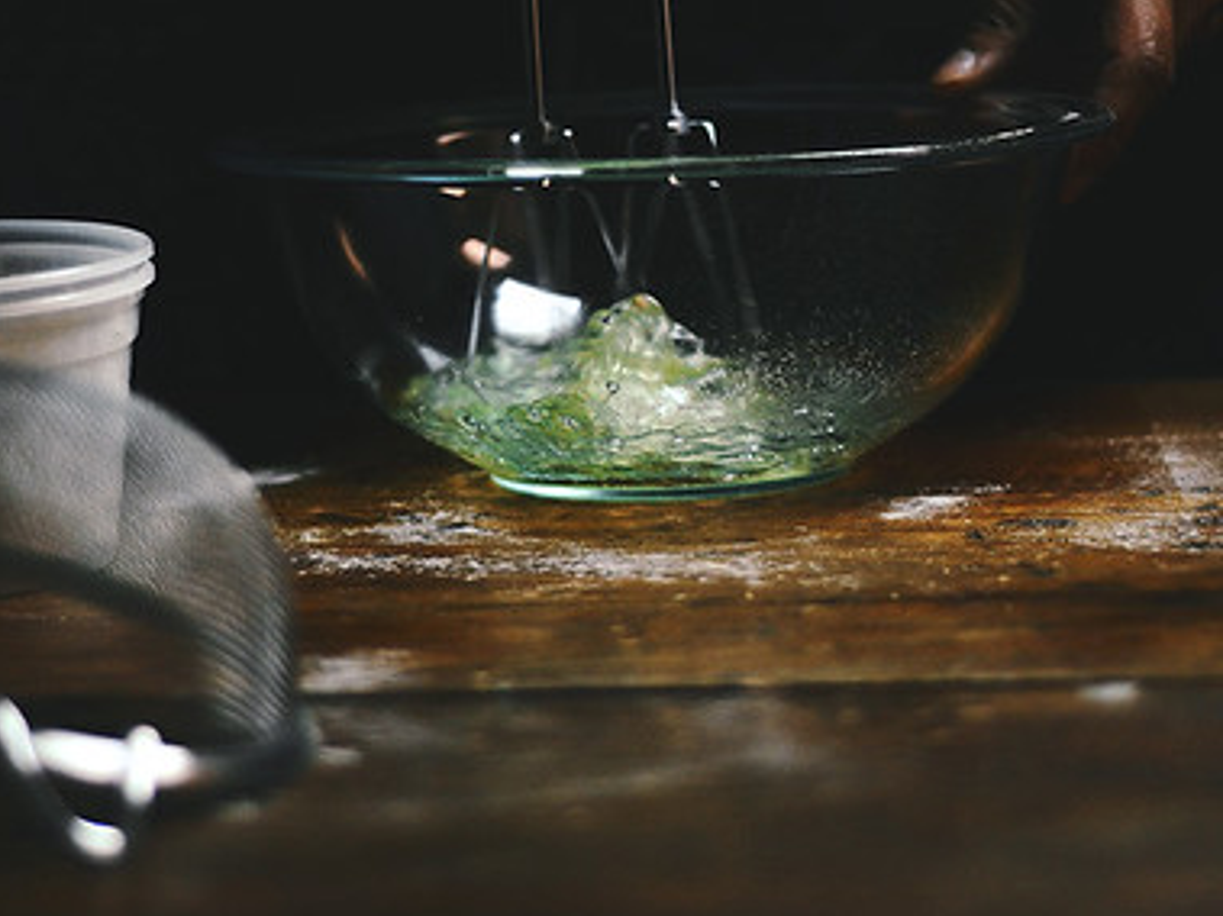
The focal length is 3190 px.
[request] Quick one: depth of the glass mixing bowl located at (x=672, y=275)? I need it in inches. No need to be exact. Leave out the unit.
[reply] 41
